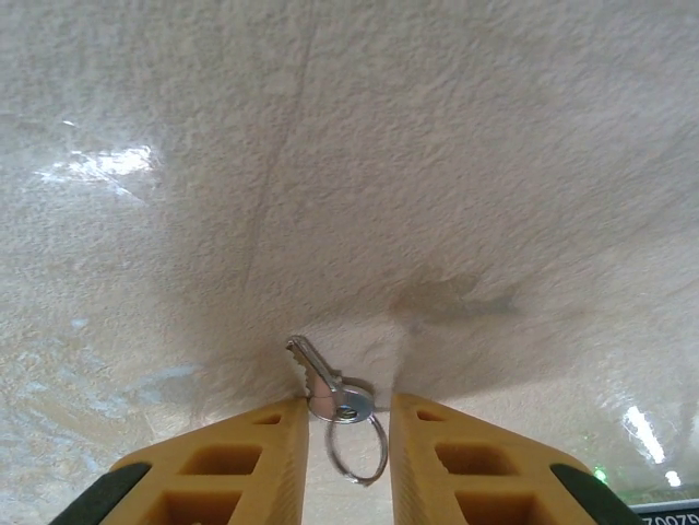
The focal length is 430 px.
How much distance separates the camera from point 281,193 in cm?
5.6

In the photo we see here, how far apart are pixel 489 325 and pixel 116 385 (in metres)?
0.072

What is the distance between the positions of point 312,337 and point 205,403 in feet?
0.101

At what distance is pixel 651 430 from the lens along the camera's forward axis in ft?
0.370

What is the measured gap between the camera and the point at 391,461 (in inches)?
3.68

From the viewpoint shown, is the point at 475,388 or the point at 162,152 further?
the point at 475,388

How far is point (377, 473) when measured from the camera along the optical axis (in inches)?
4.63

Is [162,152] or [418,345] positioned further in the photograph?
[418,345]

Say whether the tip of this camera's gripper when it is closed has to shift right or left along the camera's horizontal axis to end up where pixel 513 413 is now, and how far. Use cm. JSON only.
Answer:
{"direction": "right", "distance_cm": 3.9}

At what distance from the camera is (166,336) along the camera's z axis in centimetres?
7.4

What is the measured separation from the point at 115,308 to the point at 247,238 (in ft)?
0.088

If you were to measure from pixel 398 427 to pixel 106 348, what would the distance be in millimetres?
55

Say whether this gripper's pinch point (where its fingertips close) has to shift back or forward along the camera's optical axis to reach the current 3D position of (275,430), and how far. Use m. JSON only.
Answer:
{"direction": "back", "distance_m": 0.019}

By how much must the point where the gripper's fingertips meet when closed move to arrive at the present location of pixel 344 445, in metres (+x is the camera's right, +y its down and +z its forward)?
(-0.001, 0.012, 0.013)

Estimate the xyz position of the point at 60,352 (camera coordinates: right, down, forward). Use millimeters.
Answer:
(-51, 16, 75)

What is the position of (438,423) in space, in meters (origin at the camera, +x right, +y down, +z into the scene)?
(0.016, 0.029, 0.077)

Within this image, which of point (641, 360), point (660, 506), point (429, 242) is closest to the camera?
point (429, 242)

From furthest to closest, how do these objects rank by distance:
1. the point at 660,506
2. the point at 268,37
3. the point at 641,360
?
the point at 660,506 → the point at 641,360 → the point at 268,37

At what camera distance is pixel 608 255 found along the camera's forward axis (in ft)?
0.223

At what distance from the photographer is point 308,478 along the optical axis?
11.9cm

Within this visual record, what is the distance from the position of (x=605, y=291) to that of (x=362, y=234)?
0.045 meters

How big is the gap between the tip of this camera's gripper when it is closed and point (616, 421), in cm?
6.9

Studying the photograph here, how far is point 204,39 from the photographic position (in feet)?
0.143

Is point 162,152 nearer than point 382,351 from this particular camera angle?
Yes

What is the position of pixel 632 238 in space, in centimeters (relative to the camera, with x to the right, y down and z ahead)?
(4.4, -0.3, 6.6)

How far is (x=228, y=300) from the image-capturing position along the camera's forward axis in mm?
69

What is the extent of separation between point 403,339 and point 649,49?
0.055m
